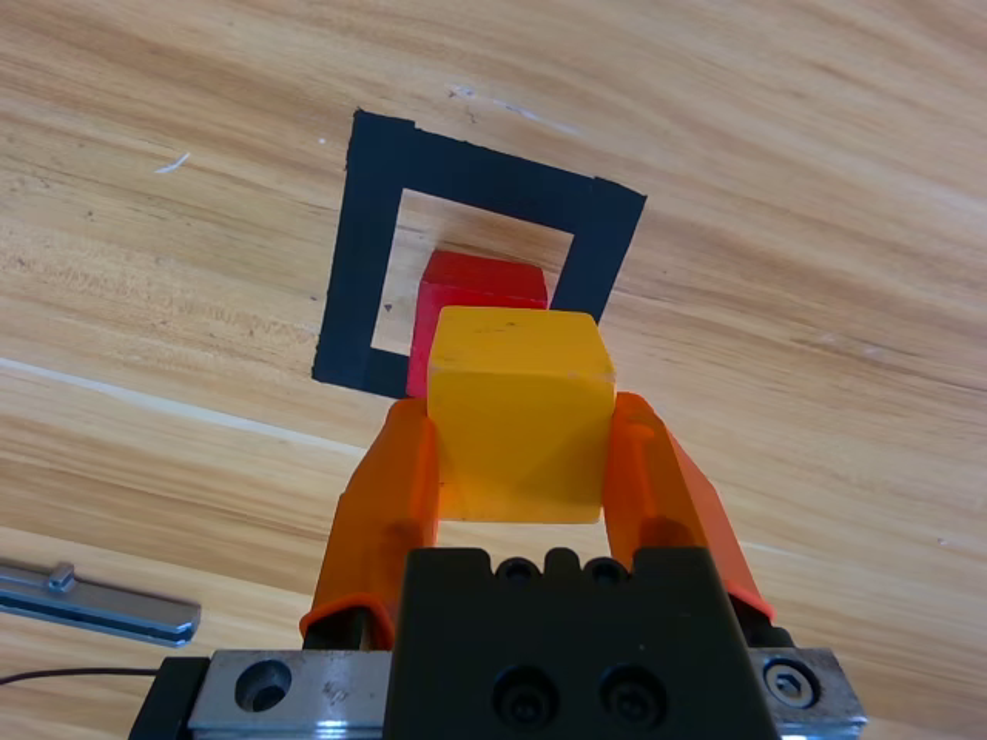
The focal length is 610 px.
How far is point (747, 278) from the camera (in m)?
0.221
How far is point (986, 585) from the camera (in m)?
0.283
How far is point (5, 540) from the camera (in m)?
0.286
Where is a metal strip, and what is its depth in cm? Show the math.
Position in the image: (93, 603)
Opposite edges: (91, 631), (101, 583)
Size in the image = sqrt((101 - 91)**2 + (631 - 583)**2) = 49 px
Actual size ~ 2.2 cm
Distance from the camera = focal length * actual size / size in the image = 610 * 2.2 / 49 = 27.4 cm
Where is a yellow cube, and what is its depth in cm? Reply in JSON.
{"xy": [517, 410], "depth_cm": 13.3}
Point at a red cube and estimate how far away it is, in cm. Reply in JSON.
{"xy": [480, 284], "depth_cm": 19.0}
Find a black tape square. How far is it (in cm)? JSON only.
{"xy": [366, 255], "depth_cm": 22.1}
